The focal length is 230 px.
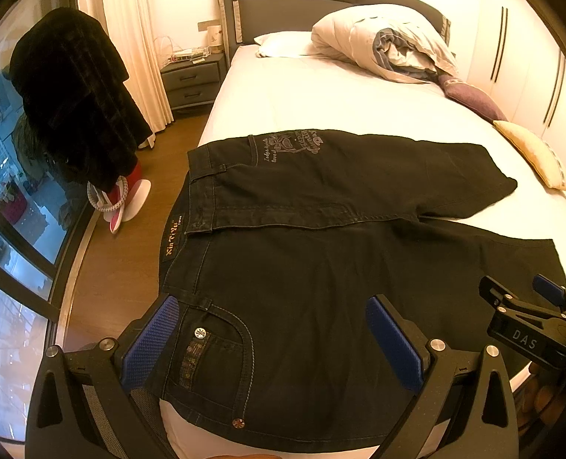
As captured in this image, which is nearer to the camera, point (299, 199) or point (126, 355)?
point (126, 355)

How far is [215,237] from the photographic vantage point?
265mm

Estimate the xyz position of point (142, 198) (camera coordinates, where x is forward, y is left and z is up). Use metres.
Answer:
(1.123, 0.795, 0.178)

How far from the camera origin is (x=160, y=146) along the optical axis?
1478 millimetres

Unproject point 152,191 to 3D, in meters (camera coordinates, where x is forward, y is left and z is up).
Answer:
(1.193, 0.767, 0.225)

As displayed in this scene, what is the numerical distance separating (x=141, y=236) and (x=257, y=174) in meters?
0.979

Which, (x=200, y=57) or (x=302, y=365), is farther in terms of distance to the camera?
(x=200, y=57)

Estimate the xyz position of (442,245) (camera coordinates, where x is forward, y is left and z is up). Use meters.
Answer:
(0.257, -0.216, -0.022)

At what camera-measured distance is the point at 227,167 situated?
33.7cm

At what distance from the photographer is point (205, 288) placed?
225 mm

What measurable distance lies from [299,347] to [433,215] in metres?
0.272

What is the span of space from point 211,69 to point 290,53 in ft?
2.292

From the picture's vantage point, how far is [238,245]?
0.853 feet

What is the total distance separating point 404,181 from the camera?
1.105ft

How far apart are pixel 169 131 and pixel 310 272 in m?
1.887

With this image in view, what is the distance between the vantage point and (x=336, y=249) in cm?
25.7

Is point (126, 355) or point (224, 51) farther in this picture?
point (224, 51)

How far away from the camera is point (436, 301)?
0.213 m

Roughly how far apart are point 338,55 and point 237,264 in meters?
1.438

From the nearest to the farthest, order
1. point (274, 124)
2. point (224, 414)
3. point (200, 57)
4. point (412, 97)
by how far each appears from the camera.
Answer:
point (224, 414), point (274, 124), point (412, 97), point (200, 57)

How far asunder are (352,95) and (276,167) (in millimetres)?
504

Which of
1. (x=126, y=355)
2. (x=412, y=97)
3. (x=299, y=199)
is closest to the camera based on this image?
(x=126, y=355)

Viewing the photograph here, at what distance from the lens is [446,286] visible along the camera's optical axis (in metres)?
0.223
